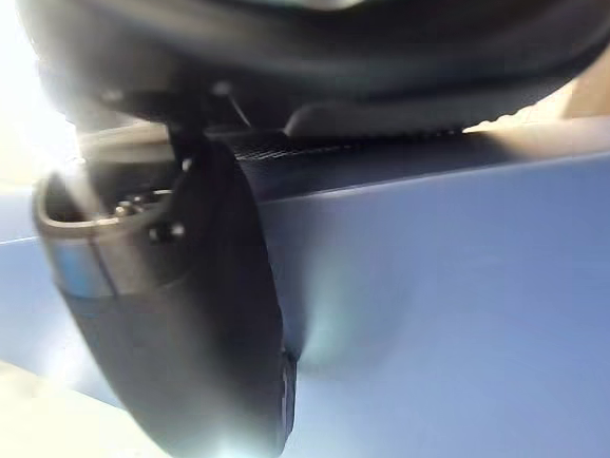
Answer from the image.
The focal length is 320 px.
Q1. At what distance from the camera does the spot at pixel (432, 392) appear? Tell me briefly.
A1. About 12.0 centimeters from the camera.

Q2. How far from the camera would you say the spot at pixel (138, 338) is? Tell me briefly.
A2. Roughly 5.2 centimeters.

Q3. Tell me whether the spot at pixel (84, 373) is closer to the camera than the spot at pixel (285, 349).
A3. No.

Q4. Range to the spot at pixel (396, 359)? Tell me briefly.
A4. Estimated at 11.1 centimeters.

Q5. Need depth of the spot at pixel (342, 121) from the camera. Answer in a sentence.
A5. I'd say 6.2 centimeters.

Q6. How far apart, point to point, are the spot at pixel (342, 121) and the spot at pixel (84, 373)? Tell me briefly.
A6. Roughly 12.4 centimeters.

